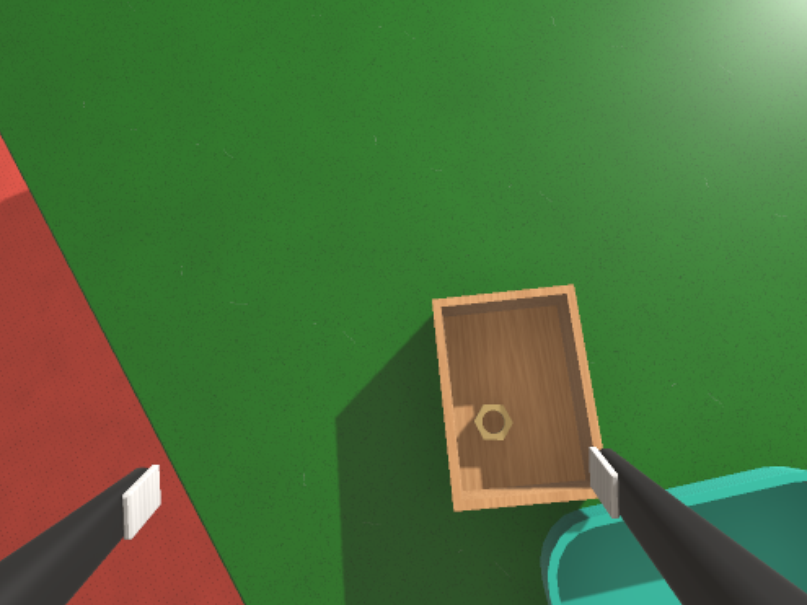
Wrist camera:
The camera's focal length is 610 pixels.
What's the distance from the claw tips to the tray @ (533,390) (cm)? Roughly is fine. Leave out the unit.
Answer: 23
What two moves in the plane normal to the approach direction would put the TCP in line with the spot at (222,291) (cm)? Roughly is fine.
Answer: left: 11; up: 1
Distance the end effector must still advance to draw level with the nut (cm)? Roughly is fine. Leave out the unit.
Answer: 20
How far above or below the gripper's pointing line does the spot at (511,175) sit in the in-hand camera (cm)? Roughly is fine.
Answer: up: 9
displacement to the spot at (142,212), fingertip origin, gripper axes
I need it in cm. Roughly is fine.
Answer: left: 18; up: 6; forward: 27
